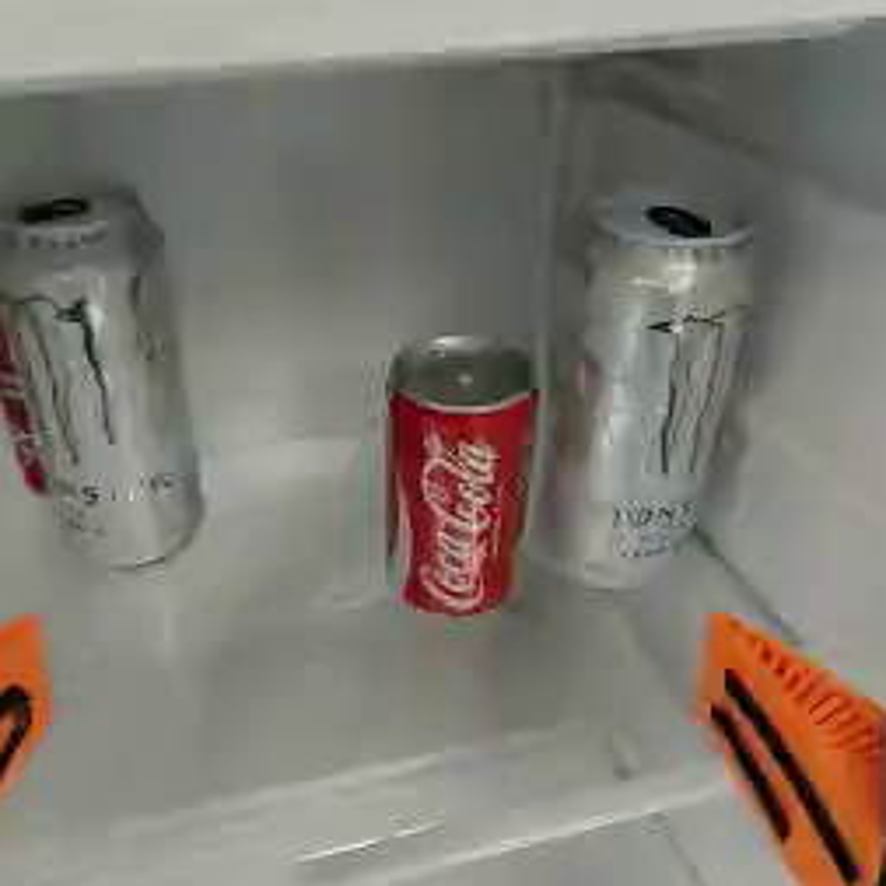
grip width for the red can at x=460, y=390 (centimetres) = 5.1
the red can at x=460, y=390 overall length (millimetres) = 112
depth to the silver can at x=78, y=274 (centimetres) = 29.4
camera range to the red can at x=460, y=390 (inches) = 11.9
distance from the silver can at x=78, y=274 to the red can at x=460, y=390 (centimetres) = 14.1
